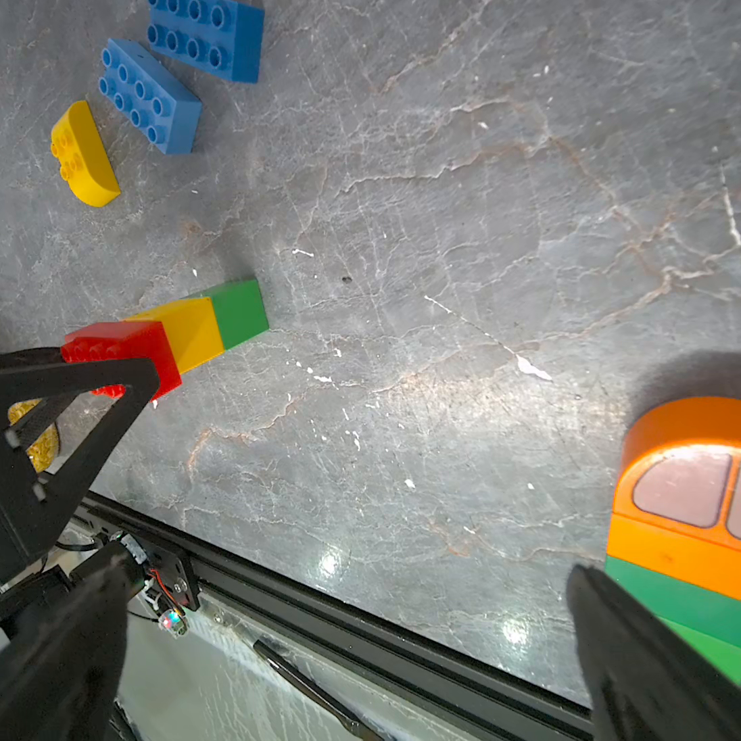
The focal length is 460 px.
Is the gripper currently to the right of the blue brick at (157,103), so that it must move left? yes
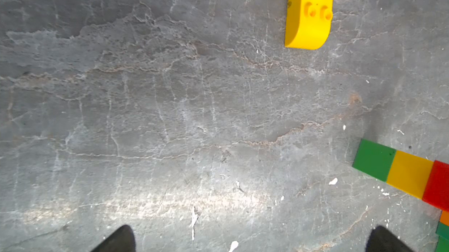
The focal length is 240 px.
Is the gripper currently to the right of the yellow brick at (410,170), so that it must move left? no
